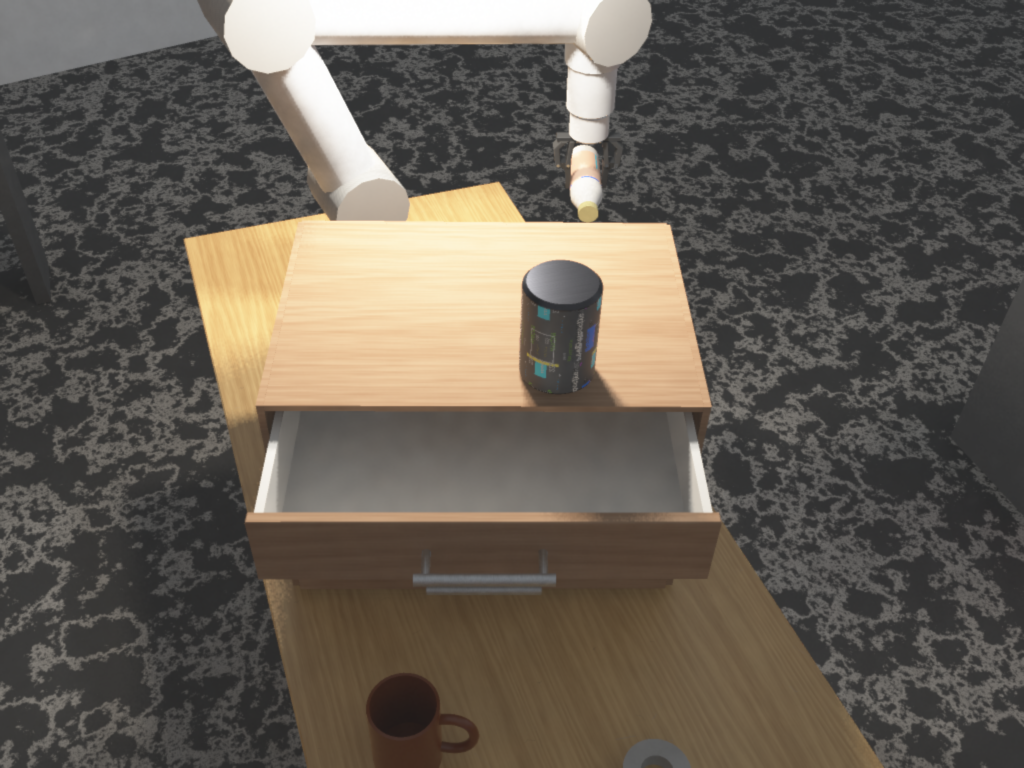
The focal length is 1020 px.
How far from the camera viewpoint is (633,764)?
3.221 feet

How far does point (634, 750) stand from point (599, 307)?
1.423 feet

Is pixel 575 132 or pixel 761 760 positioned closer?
pixel 761 760

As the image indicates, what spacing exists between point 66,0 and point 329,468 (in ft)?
9.525

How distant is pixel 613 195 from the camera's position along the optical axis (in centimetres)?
292.9

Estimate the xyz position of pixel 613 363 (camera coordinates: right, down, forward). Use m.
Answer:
(0.100, -0.020, 1.006)

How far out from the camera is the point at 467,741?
0.972m

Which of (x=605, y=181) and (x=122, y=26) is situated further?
(x=122, y=26)

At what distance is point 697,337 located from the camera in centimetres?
248.0

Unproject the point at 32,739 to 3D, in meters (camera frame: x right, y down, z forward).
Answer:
(-0.796, 0.590, 1.693)

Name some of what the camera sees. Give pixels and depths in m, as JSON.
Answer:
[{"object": "can", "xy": [559, 326], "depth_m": 0.909}]

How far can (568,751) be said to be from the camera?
101.0cm

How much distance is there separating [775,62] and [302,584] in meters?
3.020

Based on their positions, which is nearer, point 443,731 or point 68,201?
point 443,731

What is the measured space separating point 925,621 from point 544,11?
1.318 meters

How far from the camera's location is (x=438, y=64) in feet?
11.483

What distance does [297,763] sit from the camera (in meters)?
1.673

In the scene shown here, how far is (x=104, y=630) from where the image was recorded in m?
1.847
